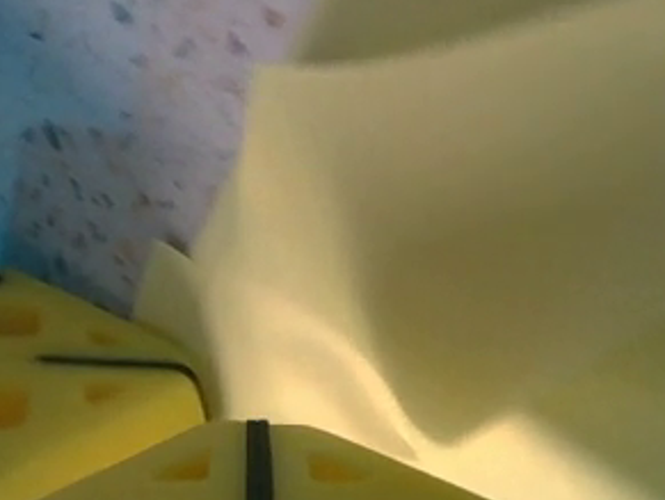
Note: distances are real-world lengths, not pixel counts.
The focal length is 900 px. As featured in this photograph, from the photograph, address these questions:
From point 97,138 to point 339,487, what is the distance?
75 mm

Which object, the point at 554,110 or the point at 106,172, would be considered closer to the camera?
the point at 554,110

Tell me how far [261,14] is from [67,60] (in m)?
0.039

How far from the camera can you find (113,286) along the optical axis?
14.0 cm

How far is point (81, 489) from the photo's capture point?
7.6cm

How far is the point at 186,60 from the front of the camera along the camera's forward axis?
0.387 feet

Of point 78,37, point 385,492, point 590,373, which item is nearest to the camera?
point 385,492

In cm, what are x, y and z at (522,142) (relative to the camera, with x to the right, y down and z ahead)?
(2.0, -1.1, 9.5)

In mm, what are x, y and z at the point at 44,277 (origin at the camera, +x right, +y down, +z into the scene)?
(-49, 5, 150)

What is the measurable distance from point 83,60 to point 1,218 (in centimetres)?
3.8

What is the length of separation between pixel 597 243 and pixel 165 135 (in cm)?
6.0

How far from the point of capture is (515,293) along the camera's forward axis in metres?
0.101

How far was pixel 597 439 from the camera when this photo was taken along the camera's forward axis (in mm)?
101

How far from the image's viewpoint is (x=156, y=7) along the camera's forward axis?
0.388 ft

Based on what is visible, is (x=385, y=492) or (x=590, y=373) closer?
(x=385, y=492)

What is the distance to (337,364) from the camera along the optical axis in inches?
4.68

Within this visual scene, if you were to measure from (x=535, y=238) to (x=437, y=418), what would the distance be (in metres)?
0.028

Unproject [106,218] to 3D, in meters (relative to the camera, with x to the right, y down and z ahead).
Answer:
(-0.035, -0.005, 0.136)

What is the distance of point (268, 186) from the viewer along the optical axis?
0.116 metres

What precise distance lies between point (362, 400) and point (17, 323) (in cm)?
5.3

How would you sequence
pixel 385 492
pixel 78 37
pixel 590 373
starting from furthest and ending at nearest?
pixel 78 37, pixel 590 373, pixel 385 492

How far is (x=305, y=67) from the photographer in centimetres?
10.8

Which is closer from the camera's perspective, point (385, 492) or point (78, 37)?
point (385, 492)
